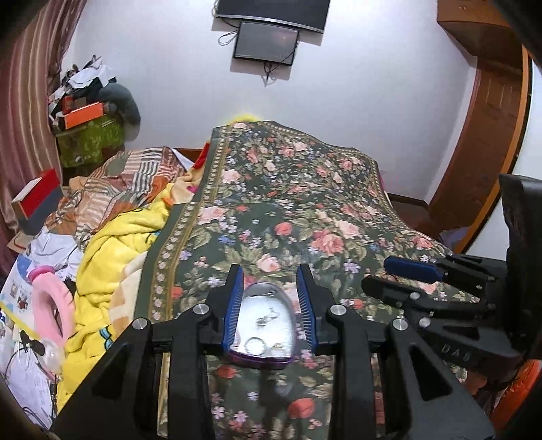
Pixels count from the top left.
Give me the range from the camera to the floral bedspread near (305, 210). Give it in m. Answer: 0.40 m, roughly.
